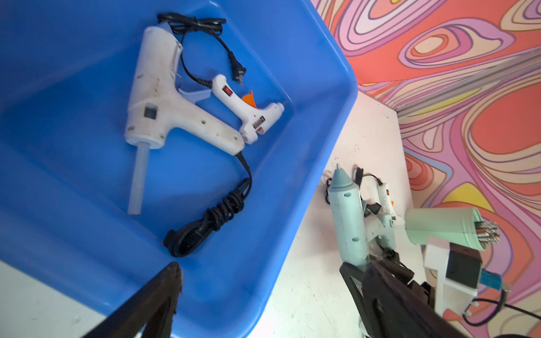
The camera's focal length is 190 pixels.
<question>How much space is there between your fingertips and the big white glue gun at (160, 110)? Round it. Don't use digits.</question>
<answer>eight inches</answer>
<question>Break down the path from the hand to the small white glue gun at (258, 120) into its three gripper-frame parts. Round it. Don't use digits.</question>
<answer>one inch left / zero inches up / ten inches forward</answer>
